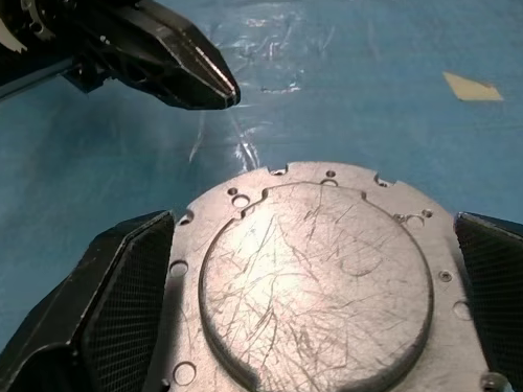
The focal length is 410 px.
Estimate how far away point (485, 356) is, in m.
0.082
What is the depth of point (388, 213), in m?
0.107
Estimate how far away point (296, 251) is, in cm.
9.4
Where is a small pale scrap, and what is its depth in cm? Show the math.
Pixel: (467, 89)
Edges: (449, 84), (502, 99)
Apparent size = √((502 - 449)² + (99 - 84)²) = 55 px
True size ≈ 3.0 cm
Depth = focal length × true size / apparent size = 410 × 3.0 / 55 = 22.4 cm
